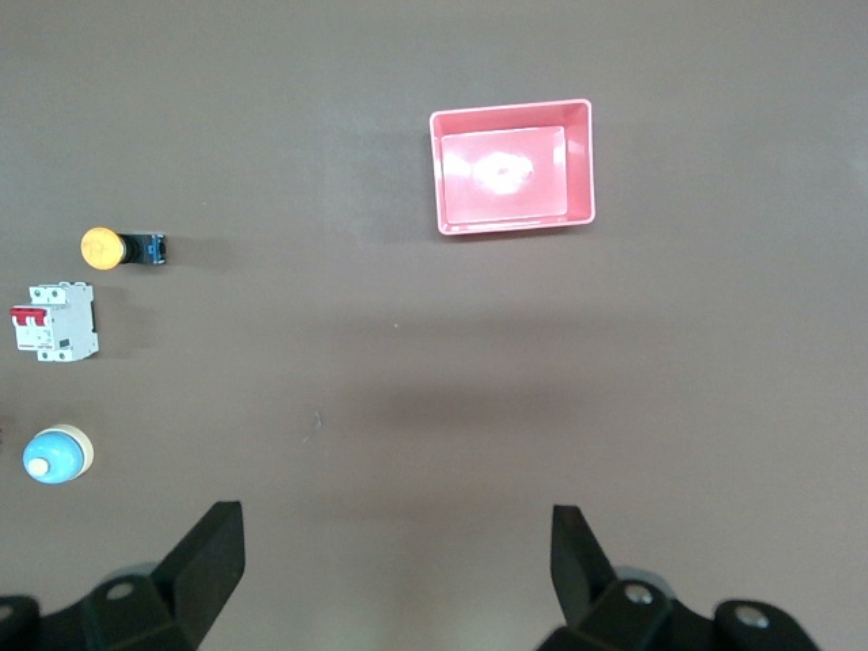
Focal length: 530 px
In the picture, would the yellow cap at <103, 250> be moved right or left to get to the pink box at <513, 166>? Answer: right
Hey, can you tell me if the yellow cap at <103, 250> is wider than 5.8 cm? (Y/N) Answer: N
